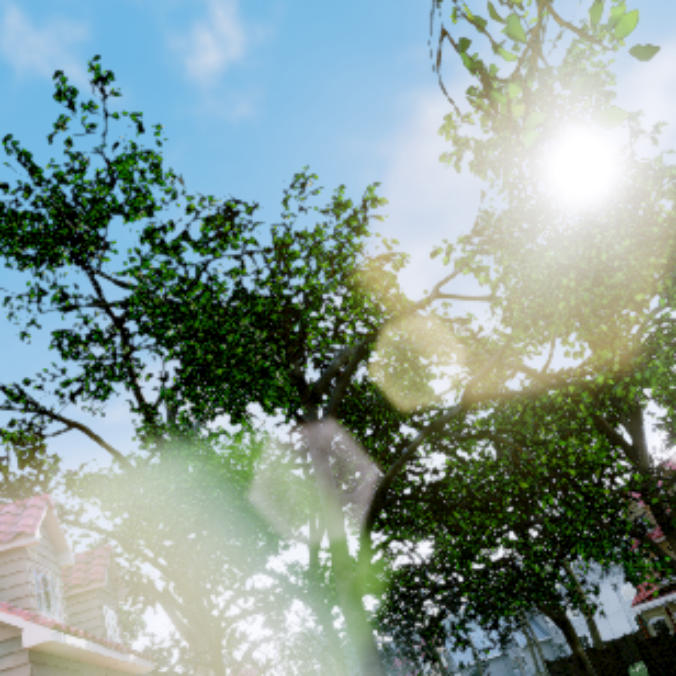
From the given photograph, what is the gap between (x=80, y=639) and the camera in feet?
45.1

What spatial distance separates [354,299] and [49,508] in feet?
29.7

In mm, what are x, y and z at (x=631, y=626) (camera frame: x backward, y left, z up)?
(-64415, -28788, -28558)

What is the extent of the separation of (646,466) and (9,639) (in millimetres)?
19211

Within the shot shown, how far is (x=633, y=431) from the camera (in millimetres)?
22840

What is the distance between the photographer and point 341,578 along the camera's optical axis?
1922cm

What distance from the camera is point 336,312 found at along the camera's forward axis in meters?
19.5

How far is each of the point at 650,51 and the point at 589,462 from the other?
1549 centimetres

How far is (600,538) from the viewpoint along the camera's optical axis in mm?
18497

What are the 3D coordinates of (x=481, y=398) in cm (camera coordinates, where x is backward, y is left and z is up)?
(-1780, -375, -168)

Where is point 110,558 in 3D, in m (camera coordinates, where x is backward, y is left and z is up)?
(-19.61, 6.37, -6.38)

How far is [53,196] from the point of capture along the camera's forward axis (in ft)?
98.4

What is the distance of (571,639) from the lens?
29.2 metres

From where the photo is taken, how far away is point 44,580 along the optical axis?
14462 mm

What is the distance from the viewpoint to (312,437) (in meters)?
21.3
